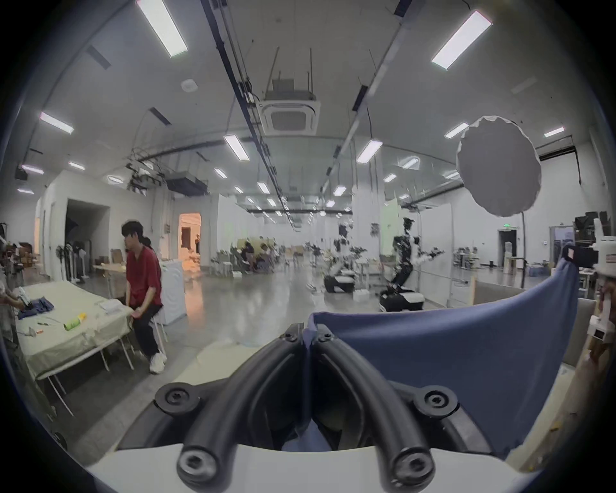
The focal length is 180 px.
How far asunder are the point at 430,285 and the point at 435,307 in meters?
0.47

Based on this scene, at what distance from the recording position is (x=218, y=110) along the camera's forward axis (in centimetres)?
388.5

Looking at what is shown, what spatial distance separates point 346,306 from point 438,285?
175.1 cm

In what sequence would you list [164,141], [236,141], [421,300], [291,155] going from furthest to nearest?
1. [291,155]
2. [164,141]
3. [236,141]
4. [421,300]

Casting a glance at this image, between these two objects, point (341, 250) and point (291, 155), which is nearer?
point (341, 250)

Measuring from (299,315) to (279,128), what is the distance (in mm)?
3396

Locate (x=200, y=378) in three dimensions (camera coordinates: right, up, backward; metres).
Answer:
(-0.509, -0.621, -0.618)

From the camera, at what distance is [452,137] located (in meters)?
4.52

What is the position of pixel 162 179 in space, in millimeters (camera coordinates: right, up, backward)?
(-5613, 2618, -5251)

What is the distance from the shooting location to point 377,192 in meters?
6.22

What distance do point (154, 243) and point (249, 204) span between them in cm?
462.3

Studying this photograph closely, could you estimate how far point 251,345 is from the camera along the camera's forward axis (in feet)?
3.32

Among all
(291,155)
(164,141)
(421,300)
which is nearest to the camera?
(421,300)

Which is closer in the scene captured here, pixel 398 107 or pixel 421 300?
pixel 421 300

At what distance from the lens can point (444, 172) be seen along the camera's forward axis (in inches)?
275.51

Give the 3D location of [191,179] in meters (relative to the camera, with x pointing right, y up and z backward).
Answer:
(-4.144, 2.416, -5.322)

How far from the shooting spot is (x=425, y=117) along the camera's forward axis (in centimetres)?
400.9

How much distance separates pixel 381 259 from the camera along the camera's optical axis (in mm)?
3884

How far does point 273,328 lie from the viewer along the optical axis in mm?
2307

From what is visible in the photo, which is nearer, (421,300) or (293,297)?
(421,300)

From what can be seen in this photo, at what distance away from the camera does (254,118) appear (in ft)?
10.63

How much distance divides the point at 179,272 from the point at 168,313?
25.02 inches

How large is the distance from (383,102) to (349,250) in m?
4.40
